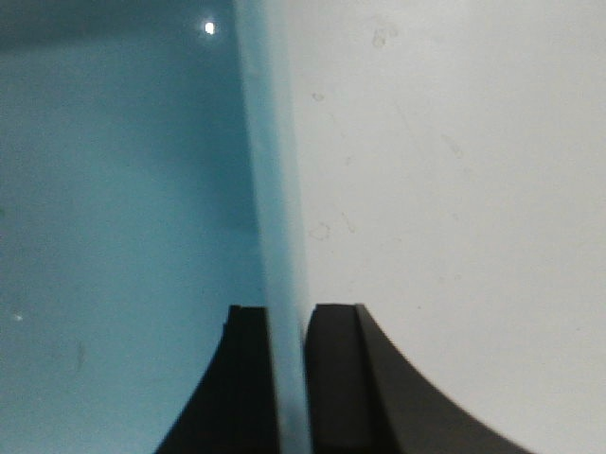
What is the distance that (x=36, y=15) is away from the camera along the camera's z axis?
17.9cm

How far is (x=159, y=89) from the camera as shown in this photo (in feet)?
0.598

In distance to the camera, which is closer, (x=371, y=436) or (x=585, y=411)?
(x=371, y=436)

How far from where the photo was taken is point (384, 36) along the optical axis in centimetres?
20.1

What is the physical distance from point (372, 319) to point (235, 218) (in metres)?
0.096

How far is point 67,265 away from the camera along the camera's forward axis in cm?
18.8

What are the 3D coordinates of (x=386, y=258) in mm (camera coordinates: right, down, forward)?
(36, 21, 201)

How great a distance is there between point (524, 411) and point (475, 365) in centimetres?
2.9

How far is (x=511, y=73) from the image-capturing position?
0.674 ft

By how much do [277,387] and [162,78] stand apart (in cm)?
13.9

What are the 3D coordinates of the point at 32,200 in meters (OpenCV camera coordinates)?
(-0.106, -0.004, 0.185)

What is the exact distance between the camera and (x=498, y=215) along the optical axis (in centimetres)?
20.5

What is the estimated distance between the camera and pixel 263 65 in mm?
196

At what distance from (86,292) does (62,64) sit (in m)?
0.090

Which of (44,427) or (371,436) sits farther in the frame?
(44,427)

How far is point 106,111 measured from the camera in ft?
0.598

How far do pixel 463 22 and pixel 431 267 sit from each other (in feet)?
0.351

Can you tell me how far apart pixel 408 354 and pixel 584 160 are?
11.4cm

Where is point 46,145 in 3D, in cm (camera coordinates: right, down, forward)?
(-9.9, -2.5, 18.3)

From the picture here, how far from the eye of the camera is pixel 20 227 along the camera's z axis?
18.6cm

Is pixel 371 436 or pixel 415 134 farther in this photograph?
pixel 415 134
